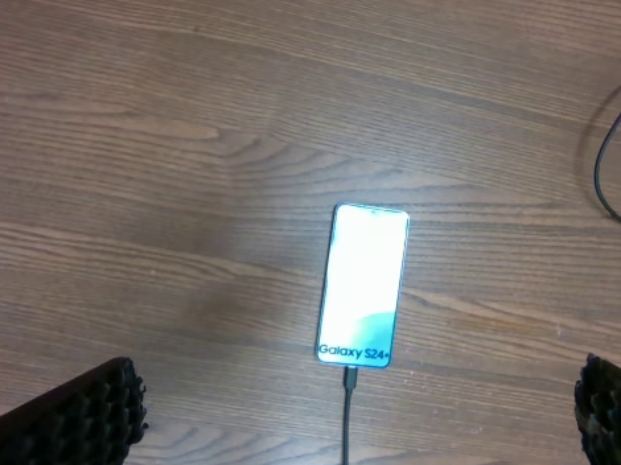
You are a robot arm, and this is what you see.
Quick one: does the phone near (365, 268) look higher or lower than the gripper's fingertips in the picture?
The phone near (365, 268) is higher in the picture.
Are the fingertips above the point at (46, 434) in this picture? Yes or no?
Yes.
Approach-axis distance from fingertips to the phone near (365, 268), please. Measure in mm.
About 296 mm along the axis.
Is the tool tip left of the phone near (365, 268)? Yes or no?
yes
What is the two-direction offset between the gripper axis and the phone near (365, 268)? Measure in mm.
Move the gripper 18 mm to the right and 148 mm down.
